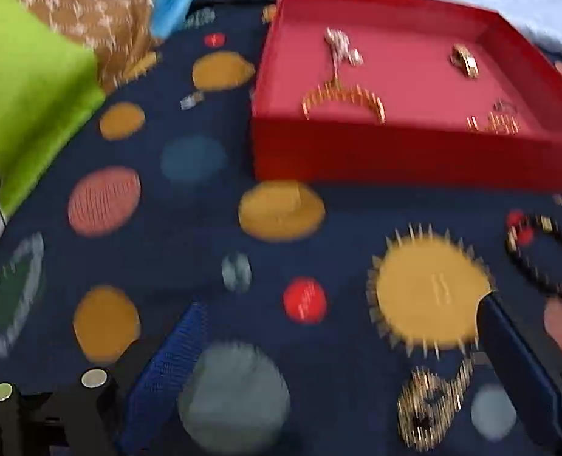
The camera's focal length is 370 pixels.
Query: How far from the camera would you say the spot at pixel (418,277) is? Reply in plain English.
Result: The estimated depth of the spot at pixel (418,277) from the camera is 7.1 inches.
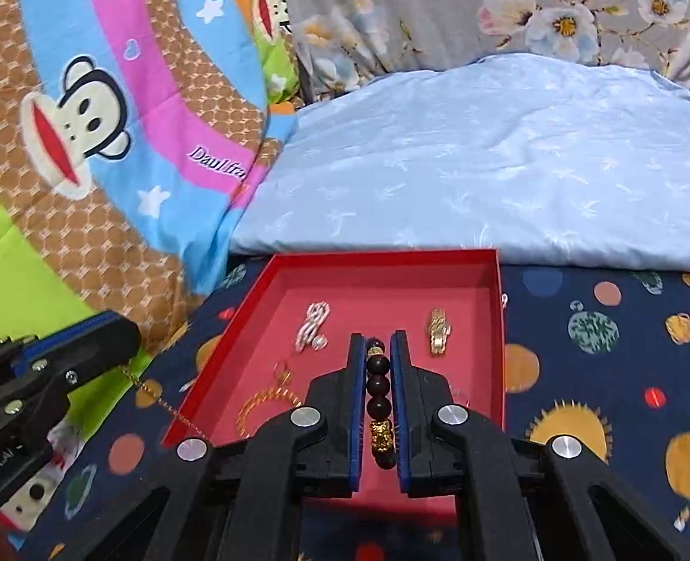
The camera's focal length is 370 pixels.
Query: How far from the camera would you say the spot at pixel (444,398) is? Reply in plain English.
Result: The estimated depth of the spot at pixel (444,398) from the camera is 3.6 inches.
